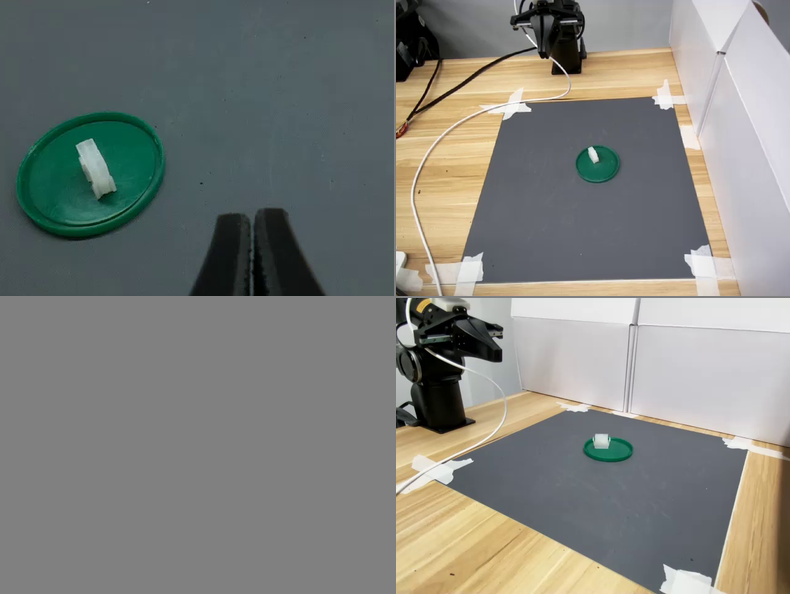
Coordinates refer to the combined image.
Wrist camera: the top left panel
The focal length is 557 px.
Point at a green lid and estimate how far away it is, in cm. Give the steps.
Position in the image: (50, 188)
Edge pixels: (19, 203), (162, 146)
Size in pixels = √((162 - 19)² + (203 - 146)²) = 154 px
Real size ≈ 8.6 cm
Depth = focal length · real size / size in pixels = 557 · 8.6 / 154 = 31.1 cm
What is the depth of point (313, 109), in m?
0.35
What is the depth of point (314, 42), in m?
0.40
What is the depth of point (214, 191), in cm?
31.6
